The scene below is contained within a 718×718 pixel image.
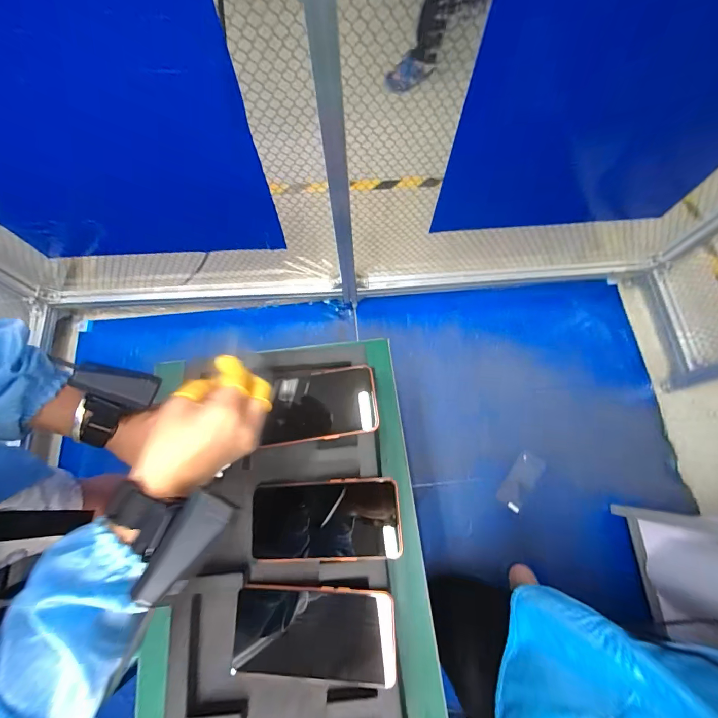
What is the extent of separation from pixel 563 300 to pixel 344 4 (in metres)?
1.09

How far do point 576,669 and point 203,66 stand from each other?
88.8 centimetres

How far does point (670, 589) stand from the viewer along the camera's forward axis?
803 mm

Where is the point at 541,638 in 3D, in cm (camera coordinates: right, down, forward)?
(21.7, 33.2, 41.6)

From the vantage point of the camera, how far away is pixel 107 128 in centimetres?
62.0

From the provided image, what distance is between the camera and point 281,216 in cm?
79.0

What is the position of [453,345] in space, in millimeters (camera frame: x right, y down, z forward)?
(306, -43, 1130)

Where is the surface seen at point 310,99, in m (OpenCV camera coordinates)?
(-0.077, -0.406, 0.548)

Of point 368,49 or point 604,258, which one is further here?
point 604,258

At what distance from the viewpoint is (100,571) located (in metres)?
0.22

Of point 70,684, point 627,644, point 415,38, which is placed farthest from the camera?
point 415,38

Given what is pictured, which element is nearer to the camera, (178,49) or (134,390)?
(134,390)

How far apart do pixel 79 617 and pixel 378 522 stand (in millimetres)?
360

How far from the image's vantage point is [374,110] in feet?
1.89

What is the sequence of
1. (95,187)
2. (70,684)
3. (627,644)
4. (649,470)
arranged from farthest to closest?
(649,470) → (95,187) → (627,644) → (70,684)

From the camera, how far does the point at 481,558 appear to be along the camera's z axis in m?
0.91

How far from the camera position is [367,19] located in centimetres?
45.8

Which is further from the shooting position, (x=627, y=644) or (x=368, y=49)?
(x=368, y=49)

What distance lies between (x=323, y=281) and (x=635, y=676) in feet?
3.15

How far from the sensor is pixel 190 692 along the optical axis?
34.1cm

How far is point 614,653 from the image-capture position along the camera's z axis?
13.23 inches

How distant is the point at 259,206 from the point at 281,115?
0.22 meters

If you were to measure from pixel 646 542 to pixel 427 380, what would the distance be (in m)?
0.68
